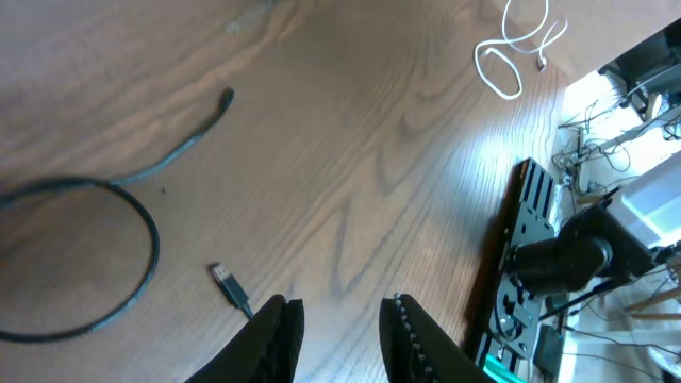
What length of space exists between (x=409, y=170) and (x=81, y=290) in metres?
0.353

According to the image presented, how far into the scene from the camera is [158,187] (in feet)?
0.992

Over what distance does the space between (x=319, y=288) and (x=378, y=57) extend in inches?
13.25

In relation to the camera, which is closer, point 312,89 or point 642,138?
point 312,89

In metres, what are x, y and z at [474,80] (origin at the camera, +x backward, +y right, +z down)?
(-0.588, 0.224, -0.190)

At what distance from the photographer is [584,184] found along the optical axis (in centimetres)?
221.7

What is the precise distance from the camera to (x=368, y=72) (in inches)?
18.74

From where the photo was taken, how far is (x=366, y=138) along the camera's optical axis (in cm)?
43.2

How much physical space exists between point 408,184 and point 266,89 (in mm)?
204

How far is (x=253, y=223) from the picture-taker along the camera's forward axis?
1.081 feet

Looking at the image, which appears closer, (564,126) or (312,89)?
(312,89)

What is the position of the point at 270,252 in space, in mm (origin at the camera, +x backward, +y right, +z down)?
(-327, -68, 57)

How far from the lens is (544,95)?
68.4 centimetres

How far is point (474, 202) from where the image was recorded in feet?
1.573

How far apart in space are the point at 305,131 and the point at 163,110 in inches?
5.74

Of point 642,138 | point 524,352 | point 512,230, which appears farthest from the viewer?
point 642,138

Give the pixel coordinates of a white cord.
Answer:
(508, 42)

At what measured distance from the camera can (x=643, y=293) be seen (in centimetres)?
193.5
